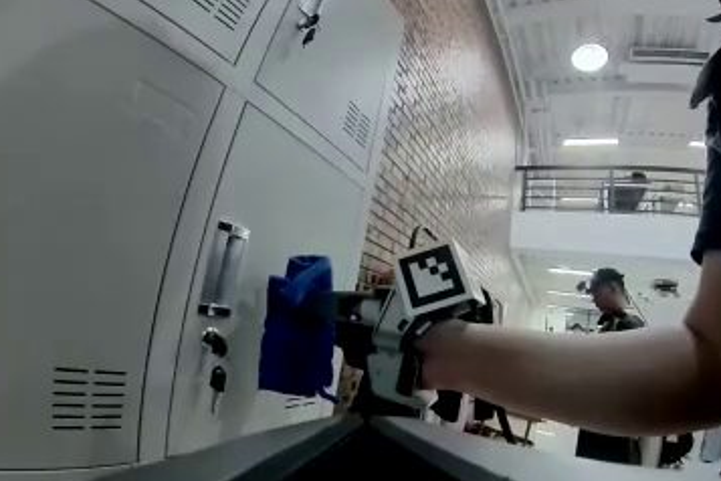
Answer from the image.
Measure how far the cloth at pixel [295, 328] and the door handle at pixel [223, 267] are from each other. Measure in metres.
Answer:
Approx. 0.106 m.
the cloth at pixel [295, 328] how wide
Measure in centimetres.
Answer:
Approx. 7.8 cm.
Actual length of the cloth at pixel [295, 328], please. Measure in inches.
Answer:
Approx. 6.3 in.
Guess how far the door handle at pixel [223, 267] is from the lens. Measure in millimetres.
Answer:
Approx. 322 mm.
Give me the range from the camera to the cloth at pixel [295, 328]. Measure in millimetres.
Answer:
Approx. 334 mm.
